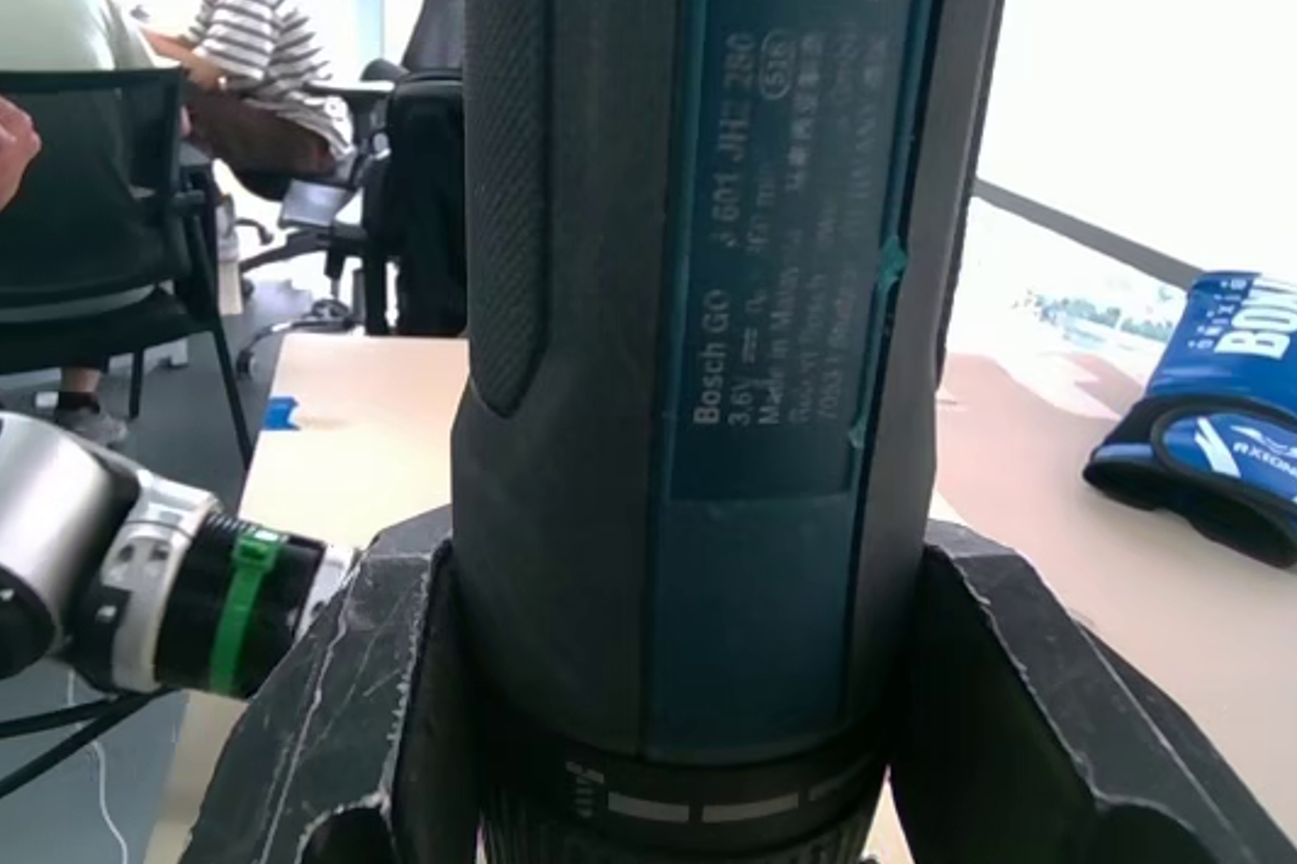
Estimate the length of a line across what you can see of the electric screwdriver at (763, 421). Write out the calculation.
Actual span ≈ 3.3 cm
Edges: (461, 414), (933, 426)
Span in pixels = √((933 − 461)² + (426 − 414)²) = 472 px
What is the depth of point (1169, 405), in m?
0.600
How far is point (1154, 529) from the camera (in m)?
0.550
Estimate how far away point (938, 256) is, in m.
0.061
